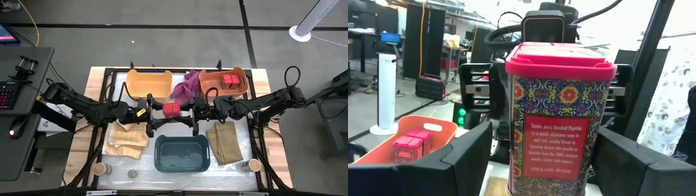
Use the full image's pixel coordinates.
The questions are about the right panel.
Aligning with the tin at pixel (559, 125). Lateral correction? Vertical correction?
Aiming the tool tip at the tin at pixel (559, 125) without moving forward requires 0.7 centimeters right and 1.7 centimeters up.
